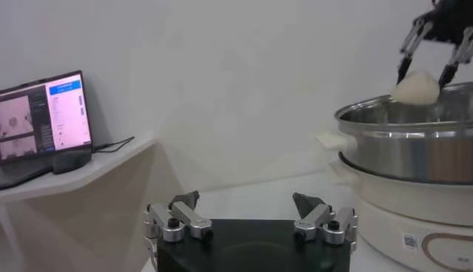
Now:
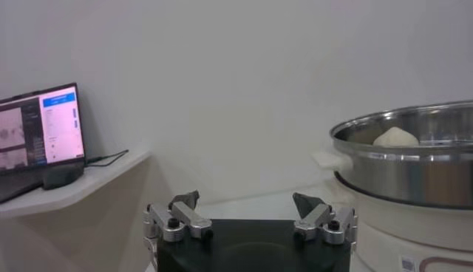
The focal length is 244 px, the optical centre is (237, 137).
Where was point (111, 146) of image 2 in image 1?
[117, 133]
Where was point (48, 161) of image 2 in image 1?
[56, 148]
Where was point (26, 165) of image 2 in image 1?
[35, 152]
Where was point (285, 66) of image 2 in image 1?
[290, 50]
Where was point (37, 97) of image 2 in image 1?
[43, 85]
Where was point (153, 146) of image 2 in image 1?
[158, 133]
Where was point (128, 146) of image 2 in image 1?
[134, 133]
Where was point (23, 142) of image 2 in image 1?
[31, 129]
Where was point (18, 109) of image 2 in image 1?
[26, 97]
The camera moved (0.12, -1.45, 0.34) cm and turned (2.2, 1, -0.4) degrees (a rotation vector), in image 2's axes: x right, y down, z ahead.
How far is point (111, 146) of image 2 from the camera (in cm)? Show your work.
In image 1: (117, 133)
Lens distortion: small
Corrected for the turn = (117, 133) rotated by (-2.2, -1, 0.4) degrees = (112, 142)
Disparity in y = 142 - 146 = -4 px, too small to triangulate
Estimated depth ≈ 78.4 cm
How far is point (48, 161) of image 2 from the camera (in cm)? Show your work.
In image 1: (56, 148)
Lens distortion: small
Corrected for the turn = (56, 148) rotated by (-2.2, -1, 0.4) degrees = (49, 156)
Disparity in y = 156 - 161 = -5 px, too small to triangulate
Estimated depth ≈ 74.2 cm
